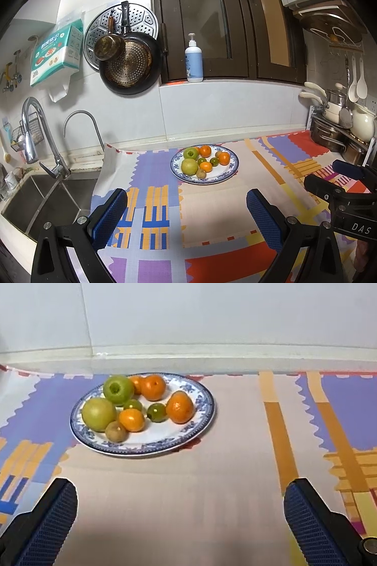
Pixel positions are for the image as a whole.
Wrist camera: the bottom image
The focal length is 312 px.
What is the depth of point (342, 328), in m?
0.50
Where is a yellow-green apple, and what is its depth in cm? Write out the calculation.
Pixel: (98, 414)
Edges: (85, 425), (109, 401)
Apparent span = √((109 − 85)² + (425 − 401)²) = 34 px
Physical span ≈ 4.8 cm
Depth = focal length × physical span ÷ apparent span = 312 × 4.8 ÷ 34 = 44.0 cm
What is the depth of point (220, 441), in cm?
41.0
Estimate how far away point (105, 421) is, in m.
0.42
